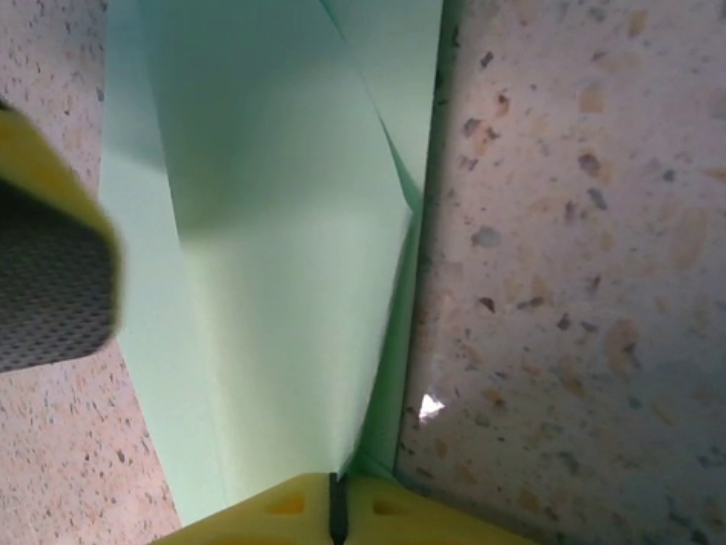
| the point at [634, 211]–the point at [160, 358] distance (millimetres) | 103 |
| the point at [610, 353]–the point at [194, 392] distance (millimetres) | 87 |
| the point at [316, 395]–the point at [152, 106] distance (millimetres) | 70 |
| larger camera distance the point at [152, 106] or the point at [610, 353] | point at [152, 106] |
